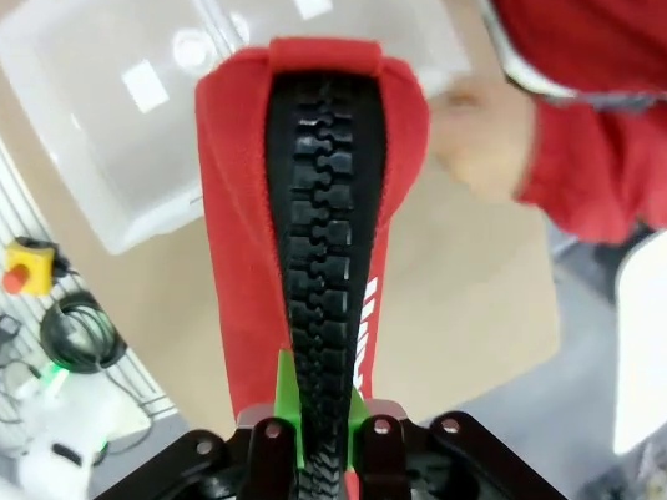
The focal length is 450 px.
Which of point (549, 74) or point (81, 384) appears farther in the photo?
point (81, 384)

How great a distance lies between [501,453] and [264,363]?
9.3 cm

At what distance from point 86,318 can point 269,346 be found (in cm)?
65.3

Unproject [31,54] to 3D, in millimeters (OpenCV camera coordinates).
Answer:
(-339, -223, 396)

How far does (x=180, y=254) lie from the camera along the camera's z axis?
53.4 centimetres

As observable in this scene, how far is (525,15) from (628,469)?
3.293m

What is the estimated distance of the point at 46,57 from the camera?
414 mm

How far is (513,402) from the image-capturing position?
193.6 centimetres

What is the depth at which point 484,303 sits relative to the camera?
2.066 feet

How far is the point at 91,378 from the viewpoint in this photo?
2.265ft

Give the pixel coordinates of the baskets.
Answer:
[99,106]

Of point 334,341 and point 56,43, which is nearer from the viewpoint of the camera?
point 334,341

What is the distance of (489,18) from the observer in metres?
0.534

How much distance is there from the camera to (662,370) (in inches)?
31.46

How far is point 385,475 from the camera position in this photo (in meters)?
0.086

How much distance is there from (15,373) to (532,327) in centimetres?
92.3

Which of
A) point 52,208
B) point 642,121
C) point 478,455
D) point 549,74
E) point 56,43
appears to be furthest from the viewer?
point 549,74

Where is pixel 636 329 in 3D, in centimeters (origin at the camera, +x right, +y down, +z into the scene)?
(58.3, 15.2, 72.1)

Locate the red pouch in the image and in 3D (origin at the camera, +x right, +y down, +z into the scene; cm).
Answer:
(235, 267), at (-3.1, 0.5, 13.8)
